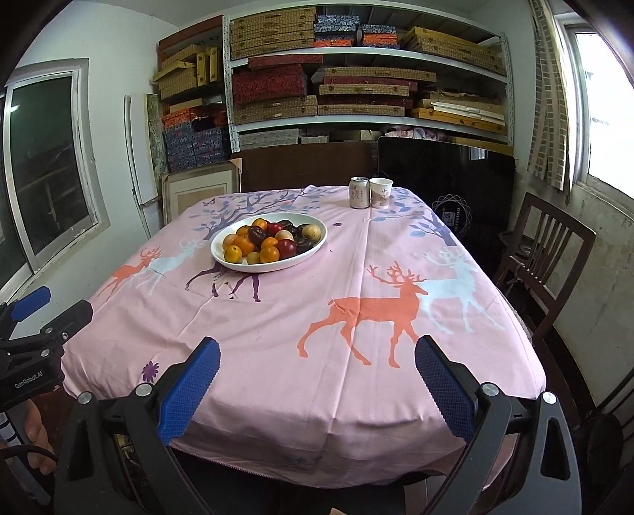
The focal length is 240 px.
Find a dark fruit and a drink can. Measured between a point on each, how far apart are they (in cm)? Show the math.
Dark fruit: pixel (287, 247), depth ≈ 46.2 cm
Drink can: pixel (359, 185), depth ≈ 68.6 cm
Gap across the image ≈ 27.7 cm
Depth gap = 68.6 − 46.2 = 22.4 cm
Distance = √(gap across the image² + depth gap²) = √(27.7² + 22.4²) = 35.6 cm
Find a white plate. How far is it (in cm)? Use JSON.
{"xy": [296, 218], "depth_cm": 60.7}
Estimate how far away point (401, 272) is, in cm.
43.0
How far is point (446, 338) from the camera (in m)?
0.29
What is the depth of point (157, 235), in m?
0.65
